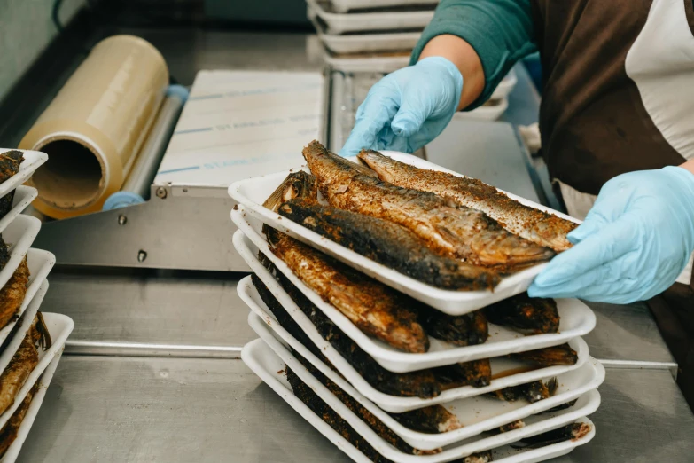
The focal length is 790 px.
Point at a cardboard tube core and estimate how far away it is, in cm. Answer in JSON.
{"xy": [69, 175], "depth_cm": 80.7}
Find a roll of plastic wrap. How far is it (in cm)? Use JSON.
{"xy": [97, 126], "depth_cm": 76.1}
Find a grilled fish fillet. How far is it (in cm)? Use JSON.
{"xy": [422, 214], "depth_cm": 54.7}
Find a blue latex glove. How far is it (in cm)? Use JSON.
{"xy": [407, 108], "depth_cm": 71.4}
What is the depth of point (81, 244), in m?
0.739
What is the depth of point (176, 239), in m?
0.740
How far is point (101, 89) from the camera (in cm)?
81.0
